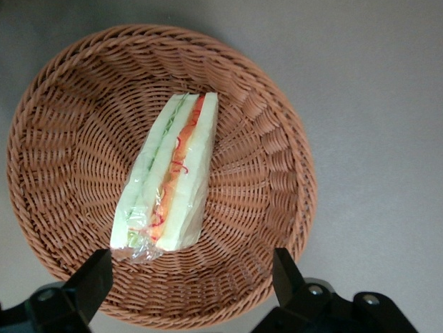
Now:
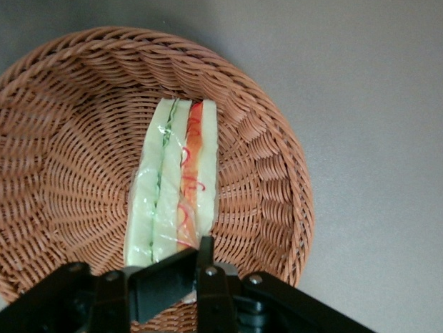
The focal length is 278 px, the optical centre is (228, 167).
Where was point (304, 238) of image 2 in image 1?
[309, 202]
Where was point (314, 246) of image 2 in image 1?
[320, 213]
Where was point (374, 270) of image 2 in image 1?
[380, 233]
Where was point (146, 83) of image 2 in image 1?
[157, 74]
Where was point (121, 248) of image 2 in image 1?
hidden
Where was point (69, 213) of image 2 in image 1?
[98, 196]
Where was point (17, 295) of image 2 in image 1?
[61, 269]
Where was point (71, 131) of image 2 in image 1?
[94, 123]
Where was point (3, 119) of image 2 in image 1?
[38, 115]
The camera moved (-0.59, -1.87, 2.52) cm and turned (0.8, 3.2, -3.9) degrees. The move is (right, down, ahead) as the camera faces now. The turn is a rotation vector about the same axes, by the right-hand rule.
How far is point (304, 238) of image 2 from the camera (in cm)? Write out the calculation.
In image 1: (309, 202)
Lens distortion: small
With the camera's turn undone = (309, 202) rotated by (-0.8, -3.2, 3.9) degrees = (290, 210)
Disparity in y = 210 - 238 = -28 px
Pixels from centre = 210 - 167 = 43 px
Depth = (focal length · move down - pixels from centre · move ahead) / disparity = (278 · (-1.87) - 43 · 2.52) / (-28) = (-519.86 - 108.36) / (-28) = -628.22 / (-28) = 22.4 cm
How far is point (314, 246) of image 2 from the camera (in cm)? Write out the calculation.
In image 1: (320, 213)
Lens distortion: small
With the camera's turn undone = (320, 213) rotated by (-0.8, -3.2, 3.9) degrees = (300, 222)
Disparity in y = 222 - 246 = -24 px
Pixels from centre = 222 - 167 = 55 px
Depth = (focal length · move down - pixels from centre · move ahead) / disparity = (278 · (-1.87) - 55 · 2.52) / (-24) = (-519.86 - 138.6) / (-24) = -658.46 / (-24) = 27.4 cm
